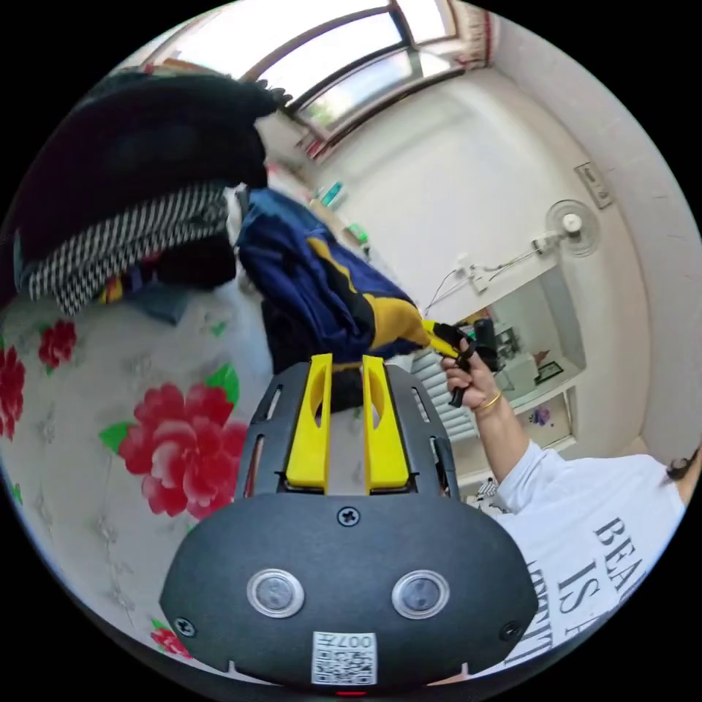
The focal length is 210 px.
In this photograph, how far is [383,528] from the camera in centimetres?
4.3

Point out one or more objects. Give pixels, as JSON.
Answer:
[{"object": "dark blue sweater", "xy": [314, 285]}, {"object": "bed", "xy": [88, 453]}]

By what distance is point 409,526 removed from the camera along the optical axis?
0.141 ft

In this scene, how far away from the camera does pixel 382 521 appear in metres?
0.04

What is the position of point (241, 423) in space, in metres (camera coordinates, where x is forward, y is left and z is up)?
(0.239, 0.148, -0.086)

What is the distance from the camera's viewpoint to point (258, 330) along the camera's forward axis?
12.70 inches

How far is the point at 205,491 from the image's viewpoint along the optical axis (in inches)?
6.38

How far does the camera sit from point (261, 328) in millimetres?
329

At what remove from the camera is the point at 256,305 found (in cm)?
33.9

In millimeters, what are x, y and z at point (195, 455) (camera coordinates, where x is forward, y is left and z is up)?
(175, 180, -111)

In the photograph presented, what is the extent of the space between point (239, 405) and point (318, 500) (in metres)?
0.25

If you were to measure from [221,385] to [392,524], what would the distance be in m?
0.27

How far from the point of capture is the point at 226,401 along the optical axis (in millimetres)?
236
